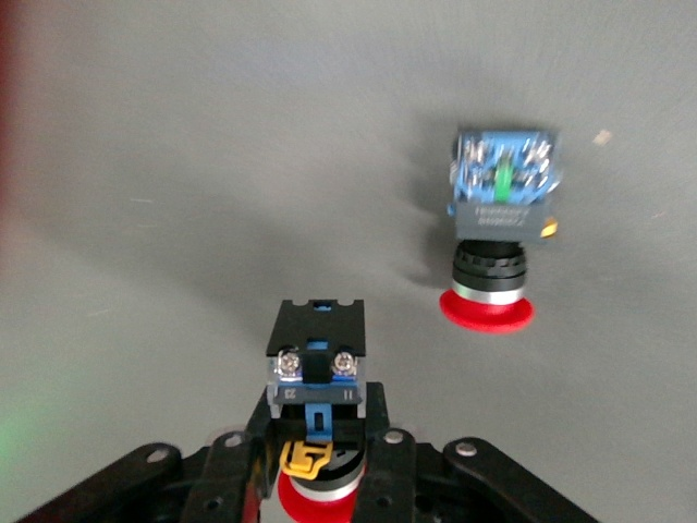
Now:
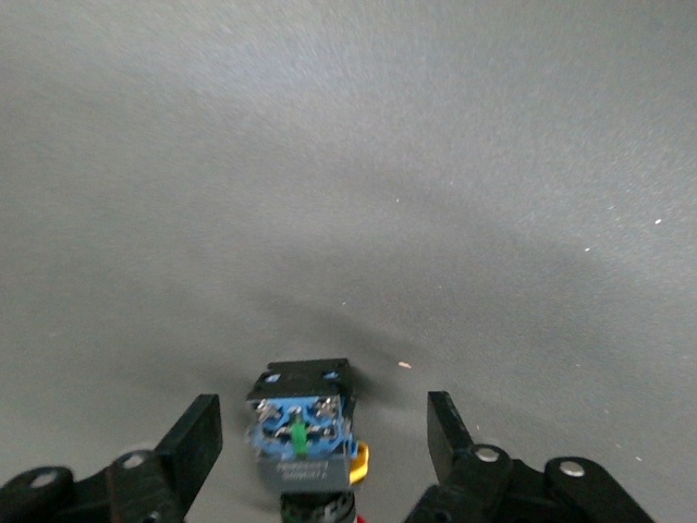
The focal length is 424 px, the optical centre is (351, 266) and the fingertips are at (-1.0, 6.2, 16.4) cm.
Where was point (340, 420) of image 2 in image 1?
[549, 169]
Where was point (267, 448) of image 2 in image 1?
[468, 191]
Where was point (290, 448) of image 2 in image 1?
[491, 193]
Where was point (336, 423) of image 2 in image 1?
[545, 172]
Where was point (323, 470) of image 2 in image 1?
[522, 217]
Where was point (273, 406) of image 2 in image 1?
[485, 147]
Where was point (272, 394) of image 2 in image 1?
[489, 129]
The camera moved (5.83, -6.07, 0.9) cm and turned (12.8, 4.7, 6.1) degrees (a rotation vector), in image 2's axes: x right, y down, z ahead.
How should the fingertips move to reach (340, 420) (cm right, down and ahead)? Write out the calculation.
Same point in image 1: (549, 169)
Lens distortion: small
Without the rotation = (549, 169) rotated by (-12.8, -4.7, -6.1) degrees = (497, 249)
Parallax in y = 249 − 420 = -171 px
Pixels from centre = 249 − 266 = -17 px
Depth = (focal length × move down − pixels from centre × move ahead) / parallax = (424 × (-6.07) − (-17) × 0.9) / (-171) = (-2573.68 − (-15.3)) / (-171) = -2558.38 / (-171) = 15.0 cm
Right of the camera = (x − centre x) × depth / focal length = (340 − 351) × 15.0 / 424 = -0.4 cm
Down from the camera = (y − centre y) × depth / focal length = (420 − 266) × 15.0 / 424 = 5.4 cm
From the fingertips = (right, down, depth) − fingertips = (-0.4, 5.4, 15.0) − (-1.0, 6.2, 16.4) = (0.6, -0.8, -1.4) cm
Between the fingers? yes
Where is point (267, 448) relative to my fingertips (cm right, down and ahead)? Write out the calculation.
Same point in image 1: (468, 191)
Lens distortion: small
Without the rotation = (468, 191) rotated by (-12.8, -4.7, -6.1) degrees = (426, 277)
Parallax in y = 277 − 448 = -171 px
Pixels from centre = 277 − 266 = 11 px
Depth = (focal length × move down − pixels from centre × move ahead) / parallax = (424 × (-6.07) − 11 × 0.9) / (-171) = (-2573.68 − 9.9) / (-171) = -2583.58 / (-171) = 15.1 cm
Right of the camera = (x − centre x) × depth / focal length = (267 − 351) × 15.1 / 424 = -3.0 cm
Down from the camera = (y − centre y) × depth / focal length = (448 − 266) × 15.1 / 424 = 6.5 cm
From the fingertips = (right, down, depth) − fingertips = (-3.0, 6.5, 15.1) − (-1.0, 6.2, 16.4) = (-2.0, 0.3, -1.3) cm
Between the fingers? maybe
